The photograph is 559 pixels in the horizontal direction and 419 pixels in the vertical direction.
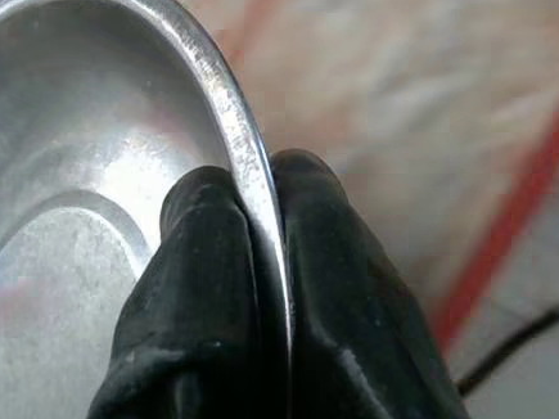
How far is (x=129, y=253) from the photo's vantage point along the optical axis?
5.09 inches

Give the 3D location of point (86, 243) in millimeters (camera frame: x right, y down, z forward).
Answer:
(-53, 9, 139)

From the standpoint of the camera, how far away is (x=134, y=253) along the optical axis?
0.420 feet

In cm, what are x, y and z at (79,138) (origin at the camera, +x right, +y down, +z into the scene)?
(-5.9, -2.1, 15.1)

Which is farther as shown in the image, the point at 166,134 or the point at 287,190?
the point at 166,134

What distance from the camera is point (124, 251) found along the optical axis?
0.130 metres

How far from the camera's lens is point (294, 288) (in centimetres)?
6.3

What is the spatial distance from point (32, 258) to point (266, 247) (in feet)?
0.366

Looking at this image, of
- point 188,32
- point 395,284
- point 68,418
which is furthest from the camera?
point 68,418

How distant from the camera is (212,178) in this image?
0.080 meters

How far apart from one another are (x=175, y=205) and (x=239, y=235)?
0.014m

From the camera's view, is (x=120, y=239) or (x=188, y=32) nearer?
(x=188, y=32)

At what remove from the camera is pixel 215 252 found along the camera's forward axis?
0.209ft

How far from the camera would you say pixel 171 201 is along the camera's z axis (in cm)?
8.1

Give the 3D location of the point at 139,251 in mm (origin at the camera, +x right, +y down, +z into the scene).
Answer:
(-35, 10, 127)

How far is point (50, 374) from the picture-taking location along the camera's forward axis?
13.4 centimetres

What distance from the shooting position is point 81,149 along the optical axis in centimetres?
15.0

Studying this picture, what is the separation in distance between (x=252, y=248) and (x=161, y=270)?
1.4 cm

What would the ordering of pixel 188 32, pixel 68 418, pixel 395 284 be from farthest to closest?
pixel 68 418
pixel 188 32
pixel 395 284

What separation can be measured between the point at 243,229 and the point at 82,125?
0.099 m

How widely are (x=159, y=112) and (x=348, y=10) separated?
160 millimetres

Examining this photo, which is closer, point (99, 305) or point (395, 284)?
point (395, 284)
